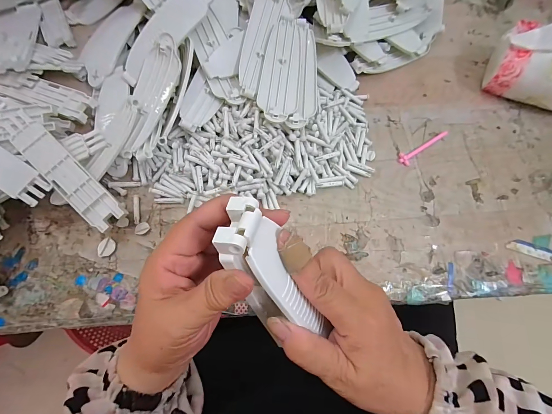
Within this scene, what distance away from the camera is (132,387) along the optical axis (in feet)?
0.63

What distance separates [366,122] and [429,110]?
102 millimetres

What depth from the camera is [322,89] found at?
41.2cm

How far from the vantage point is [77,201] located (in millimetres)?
337

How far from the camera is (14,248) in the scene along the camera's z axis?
361mm

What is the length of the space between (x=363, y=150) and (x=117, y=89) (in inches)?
14.09

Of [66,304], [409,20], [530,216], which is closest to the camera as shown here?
[66,304]

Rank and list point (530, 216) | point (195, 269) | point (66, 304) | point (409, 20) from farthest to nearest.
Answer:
point (409, 20) → point (530, 216) → point (66, 304) → point (195, 269)

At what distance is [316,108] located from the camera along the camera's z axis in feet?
1.22

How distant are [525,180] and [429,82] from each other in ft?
0.66

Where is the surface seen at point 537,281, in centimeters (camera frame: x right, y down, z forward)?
(33.0, 9.4, 34.6)

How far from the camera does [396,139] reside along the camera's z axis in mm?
410

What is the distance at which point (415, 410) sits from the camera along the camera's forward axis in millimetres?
182

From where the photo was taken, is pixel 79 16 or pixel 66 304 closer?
pixel 66 304

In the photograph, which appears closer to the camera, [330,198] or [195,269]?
[195,269]

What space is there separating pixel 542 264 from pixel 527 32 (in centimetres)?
32.3

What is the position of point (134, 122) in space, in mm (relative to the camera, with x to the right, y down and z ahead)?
(-183, -109, 364)

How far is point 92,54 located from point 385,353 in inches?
21.11

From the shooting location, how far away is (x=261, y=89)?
0.36m

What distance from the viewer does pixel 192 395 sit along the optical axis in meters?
0.23

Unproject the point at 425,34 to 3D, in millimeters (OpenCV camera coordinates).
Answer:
(243, -279, 452)

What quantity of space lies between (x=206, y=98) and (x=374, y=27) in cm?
28.7

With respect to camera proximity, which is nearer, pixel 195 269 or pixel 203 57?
pixel 195 269
